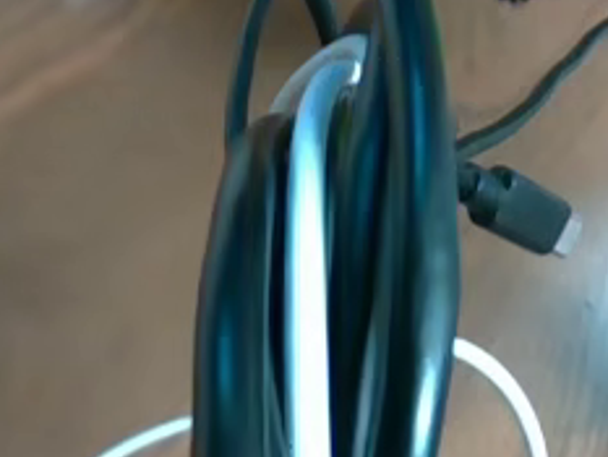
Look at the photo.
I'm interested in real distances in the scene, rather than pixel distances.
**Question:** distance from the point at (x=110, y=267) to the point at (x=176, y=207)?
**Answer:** 5.5 cm.

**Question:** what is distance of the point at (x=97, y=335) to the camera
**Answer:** 39.6 cm.

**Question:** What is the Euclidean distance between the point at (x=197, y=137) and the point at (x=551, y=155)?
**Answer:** 26.7 cm.

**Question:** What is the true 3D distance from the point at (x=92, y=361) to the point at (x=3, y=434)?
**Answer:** 5.2 cm.

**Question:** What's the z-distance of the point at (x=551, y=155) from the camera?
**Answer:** 61.1 cm.

